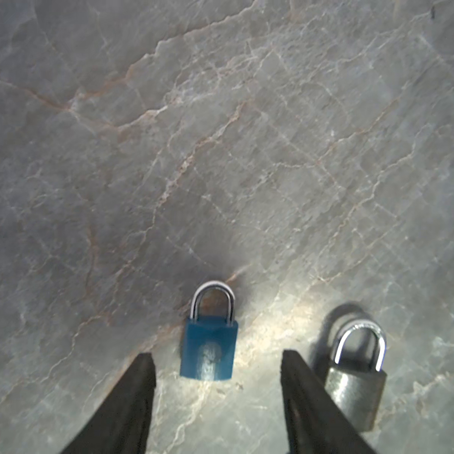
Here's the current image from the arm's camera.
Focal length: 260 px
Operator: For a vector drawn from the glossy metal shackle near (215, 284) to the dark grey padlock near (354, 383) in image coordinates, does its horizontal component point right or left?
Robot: Right
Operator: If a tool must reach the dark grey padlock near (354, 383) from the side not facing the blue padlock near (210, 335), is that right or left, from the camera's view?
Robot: Right
